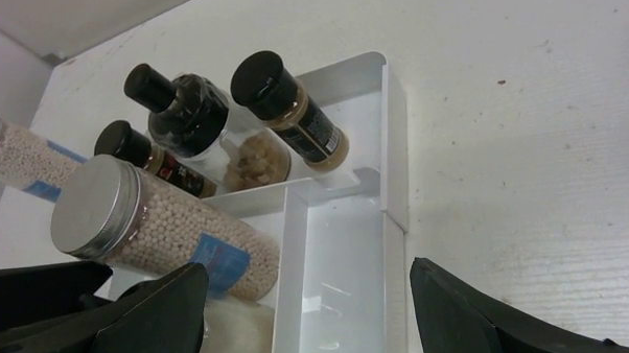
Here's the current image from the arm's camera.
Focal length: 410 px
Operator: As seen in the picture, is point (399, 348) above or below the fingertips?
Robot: below
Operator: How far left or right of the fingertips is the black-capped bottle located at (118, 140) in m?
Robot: 0.15 left
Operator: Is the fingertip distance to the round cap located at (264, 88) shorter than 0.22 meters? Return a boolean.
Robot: true
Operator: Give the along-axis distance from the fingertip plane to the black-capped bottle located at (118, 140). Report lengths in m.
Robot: 0.17
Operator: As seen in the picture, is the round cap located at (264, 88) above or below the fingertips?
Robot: above
